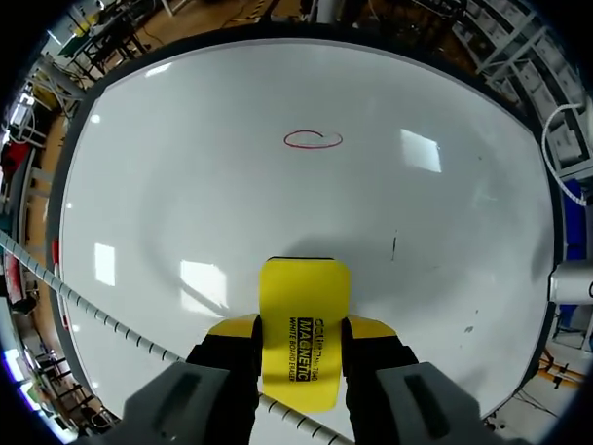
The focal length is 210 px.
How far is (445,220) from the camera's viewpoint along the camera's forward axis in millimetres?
152

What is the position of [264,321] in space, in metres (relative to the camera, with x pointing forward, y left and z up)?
(0.093, 0.016, -0.050)

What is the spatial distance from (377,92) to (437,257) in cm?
17.1

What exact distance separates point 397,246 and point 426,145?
0.105 metres

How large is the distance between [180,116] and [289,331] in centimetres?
21.3

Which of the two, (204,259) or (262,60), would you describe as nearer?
(204,259)

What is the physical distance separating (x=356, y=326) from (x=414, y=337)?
4.41 inches

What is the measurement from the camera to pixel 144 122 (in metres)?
0.166

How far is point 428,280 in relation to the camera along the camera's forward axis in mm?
146

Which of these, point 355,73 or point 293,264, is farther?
point 355,73

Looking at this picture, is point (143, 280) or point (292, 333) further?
point (143, 280)

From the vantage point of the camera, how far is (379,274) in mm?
148

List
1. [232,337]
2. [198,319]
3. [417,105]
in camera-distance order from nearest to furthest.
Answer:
[232,337] → [198,319] → [417,105]

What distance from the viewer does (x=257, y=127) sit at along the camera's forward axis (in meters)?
0.162

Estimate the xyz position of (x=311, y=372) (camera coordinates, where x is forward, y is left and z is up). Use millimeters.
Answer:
(87, -7, -79)

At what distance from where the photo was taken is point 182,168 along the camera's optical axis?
15.8cm

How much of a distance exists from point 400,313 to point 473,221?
4.80 inches

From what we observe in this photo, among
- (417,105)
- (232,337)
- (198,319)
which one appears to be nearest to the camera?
(232,337)

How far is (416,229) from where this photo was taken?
5.96 inches

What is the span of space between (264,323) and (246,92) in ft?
0.641

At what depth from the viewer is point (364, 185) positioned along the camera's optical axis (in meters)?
0.156

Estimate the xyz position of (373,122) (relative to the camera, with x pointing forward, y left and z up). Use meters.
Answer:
(0.162, -0.069, 0.092)

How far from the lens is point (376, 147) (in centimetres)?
16.0
